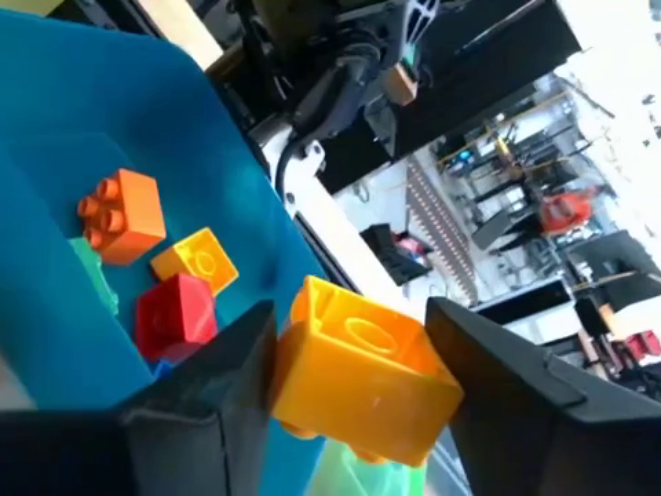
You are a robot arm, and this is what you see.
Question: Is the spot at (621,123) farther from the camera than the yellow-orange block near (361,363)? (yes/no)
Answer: Yes

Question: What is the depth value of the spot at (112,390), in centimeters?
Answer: 13.9 centimeters

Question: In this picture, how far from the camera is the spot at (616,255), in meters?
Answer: 3.691 meters

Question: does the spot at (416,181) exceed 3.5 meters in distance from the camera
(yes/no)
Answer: Yes

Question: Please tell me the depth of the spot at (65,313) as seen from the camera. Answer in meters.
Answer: 0.134 meters

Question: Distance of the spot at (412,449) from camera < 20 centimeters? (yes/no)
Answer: Yes

